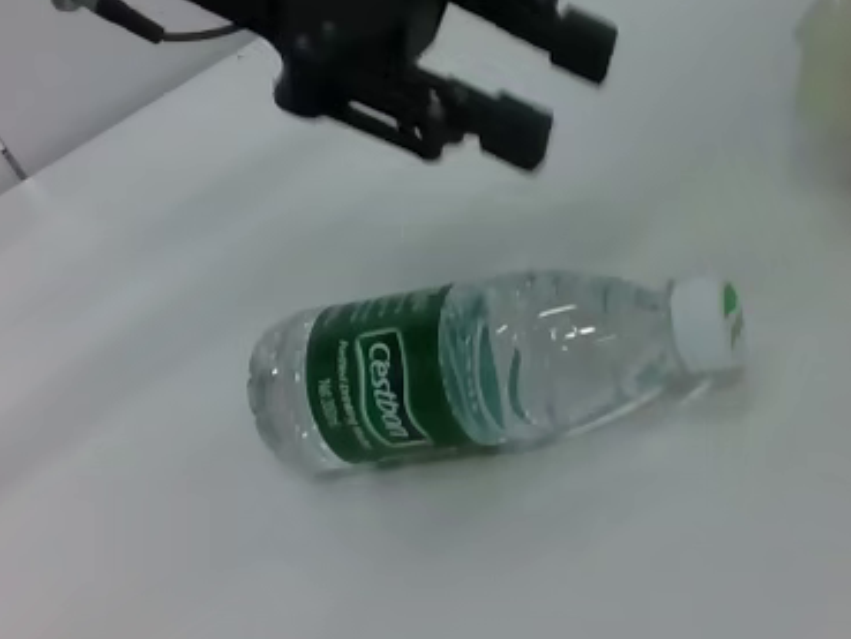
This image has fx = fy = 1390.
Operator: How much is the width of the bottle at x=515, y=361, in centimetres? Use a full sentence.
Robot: The breadth of the bottle at x=515, y=361 is about 5.8cm.
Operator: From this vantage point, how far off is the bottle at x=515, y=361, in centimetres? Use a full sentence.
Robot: The bottle at x=515, y=361 sits 46.9cm from the camera.
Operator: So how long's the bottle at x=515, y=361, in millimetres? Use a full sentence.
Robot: End to end, the bottle at x=515, y=361 spans about 177mm.
